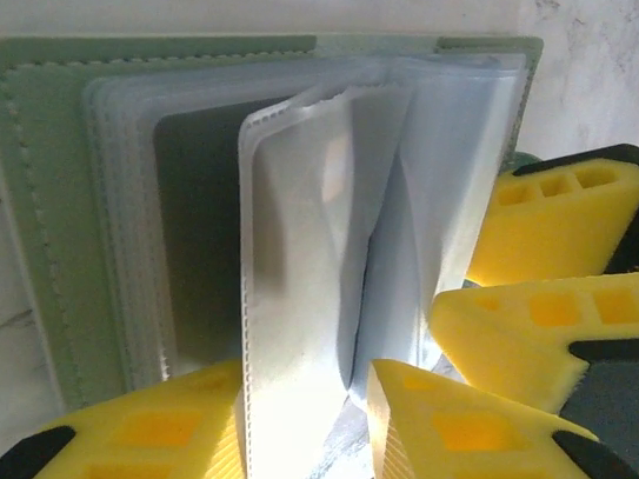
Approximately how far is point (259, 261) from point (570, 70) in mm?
181

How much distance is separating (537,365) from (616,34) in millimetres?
195

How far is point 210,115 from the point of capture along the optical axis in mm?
76

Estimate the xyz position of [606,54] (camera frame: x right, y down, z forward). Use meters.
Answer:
(0.137, -0.088, 0.220)

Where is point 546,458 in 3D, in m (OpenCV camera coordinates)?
(0.029, 0.028, 0.058)

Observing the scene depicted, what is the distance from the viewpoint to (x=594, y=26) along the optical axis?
196 millimetres

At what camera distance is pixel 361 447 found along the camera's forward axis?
0.20m

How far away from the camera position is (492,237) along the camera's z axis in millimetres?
150

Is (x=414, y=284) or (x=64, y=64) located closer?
(x=64, y=64)

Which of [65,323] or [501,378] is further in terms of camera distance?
[501,378]

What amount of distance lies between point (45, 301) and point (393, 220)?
0.07 meters

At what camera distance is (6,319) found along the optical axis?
7.2 cm

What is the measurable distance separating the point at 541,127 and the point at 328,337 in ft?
0.48

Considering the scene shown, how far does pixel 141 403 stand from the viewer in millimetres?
71

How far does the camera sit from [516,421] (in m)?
0.07

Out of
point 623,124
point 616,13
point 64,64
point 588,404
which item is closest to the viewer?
point 64,64

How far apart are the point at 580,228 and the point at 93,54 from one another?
139 millimetres

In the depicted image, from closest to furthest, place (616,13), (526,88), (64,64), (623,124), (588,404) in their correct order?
1. (64,64)
2. (588,404)
3. (526,88)
4. (616,13)
5. (623,124)

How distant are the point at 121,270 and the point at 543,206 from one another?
0.397ft

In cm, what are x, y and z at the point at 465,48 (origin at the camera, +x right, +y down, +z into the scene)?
(4.2, -5.5, 13.3)

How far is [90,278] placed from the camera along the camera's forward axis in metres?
0.08

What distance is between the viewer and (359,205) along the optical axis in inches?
3.92

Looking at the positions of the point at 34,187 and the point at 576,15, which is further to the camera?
the point at 576,15
